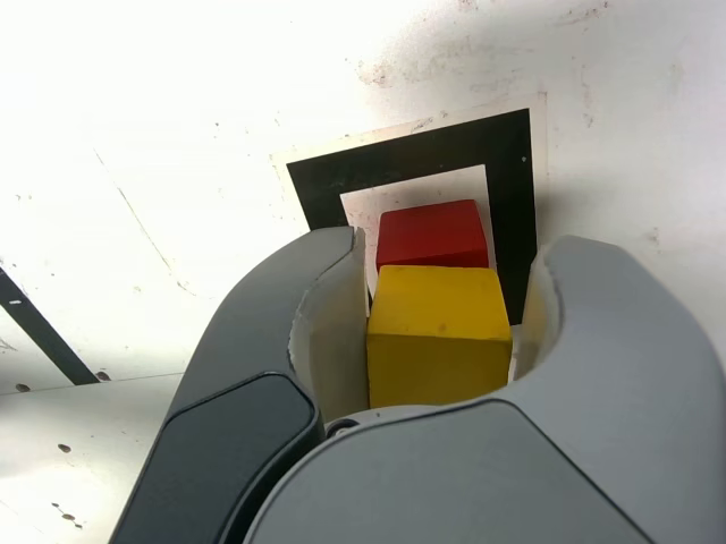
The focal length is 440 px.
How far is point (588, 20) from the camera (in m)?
0.147
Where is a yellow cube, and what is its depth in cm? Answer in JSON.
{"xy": [437, 336], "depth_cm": 12.0}
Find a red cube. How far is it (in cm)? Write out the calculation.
Location: (431, 234)
Endpoints: (377, 239), (483, 233)
Apparent span = sqrt((483 - 377)^2 + (239 - 233)^2) = 106 px
Physical span: about 4.0 cm
Depth = focal length * physical span / apparent span = 440 * 4.0 / 106 = 16.6 cm
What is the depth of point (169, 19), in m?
0.157
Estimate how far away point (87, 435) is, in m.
0.316
